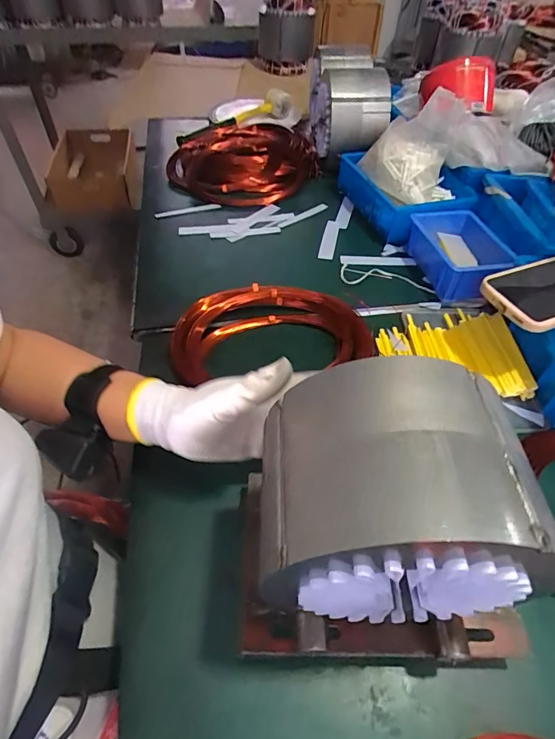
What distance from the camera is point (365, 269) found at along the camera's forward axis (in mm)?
597

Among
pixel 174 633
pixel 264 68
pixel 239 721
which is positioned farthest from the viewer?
pixel 264 68

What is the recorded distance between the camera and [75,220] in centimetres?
192.9

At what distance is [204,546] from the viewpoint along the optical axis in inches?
14.29

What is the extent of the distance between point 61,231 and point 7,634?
1988 millimetres

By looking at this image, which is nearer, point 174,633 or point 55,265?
point 174,633

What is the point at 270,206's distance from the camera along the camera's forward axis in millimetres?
712

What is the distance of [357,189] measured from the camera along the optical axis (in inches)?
28.21

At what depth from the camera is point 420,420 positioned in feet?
0.660

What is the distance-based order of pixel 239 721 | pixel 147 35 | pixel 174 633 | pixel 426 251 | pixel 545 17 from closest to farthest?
pixel 239 721
pixel 174 633
pixel 426 251
pixel 147 35
pixel 545 17

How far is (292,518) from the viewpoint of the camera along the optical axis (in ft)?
0.682

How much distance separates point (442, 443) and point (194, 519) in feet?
0.840

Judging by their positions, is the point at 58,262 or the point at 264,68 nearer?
the point at 264,68

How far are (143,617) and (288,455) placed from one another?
0.214 m

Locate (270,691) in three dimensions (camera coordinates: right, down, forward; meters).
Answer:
(-0.005, 0.227, 0.294)

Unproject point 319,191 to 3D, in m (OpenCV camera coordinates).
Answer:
(0.075, -0.319, 0.747)

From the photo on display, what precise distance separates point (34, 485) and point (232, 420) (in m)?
0.139

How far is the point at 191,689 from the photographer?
297mm

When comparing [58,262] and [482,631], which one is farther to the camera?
[58,262]

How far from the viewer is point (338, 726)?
279 millimetres

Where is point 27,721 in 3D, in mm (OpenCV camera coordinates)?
(-175, 247, 292)

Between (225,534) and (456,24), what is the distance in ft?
4.379

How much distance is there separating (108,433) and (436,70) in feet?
2.791
